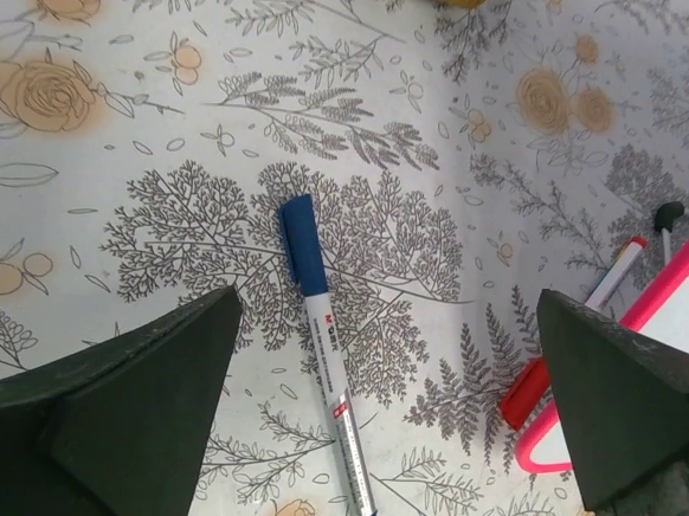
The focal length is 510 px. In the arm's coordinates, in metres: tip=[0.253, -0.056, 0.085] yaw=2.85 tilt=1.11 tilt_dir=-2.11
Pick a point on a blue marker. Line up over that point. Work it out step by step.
Blue marker: pixel (297, 225)
Spot straight below the gripper: (315, 308)
Offset right in the picture ≈ -0.009 m
Offset up in the picture ≈ 0.034 m
Picture right, in the arm's axes = (cos(yaw), sin(yaw)) = (cos(2.85), sin(2.85)) = (-0.958, 0.287)
Picture up, in the arm's axes = (-sin(yaw), cos(yaw)) = (-0.287, -0.958)
Move = offset right × picture right + offset up × picture up = -0.009 × (-0.958, 0.287) + 0.034 × (-0.287, -0.958) = (-0.001, -0.035) m
New position = tip + move = (0.253, -0.056) + (-0.001, -0.035) = (0.252, -0.091) m
Length of the move = √((-0.001)² + (-0.035)²) = 0.035 m
Lined up before the move (within 0.02 m)? 0.035 ≥ 0.02, so no
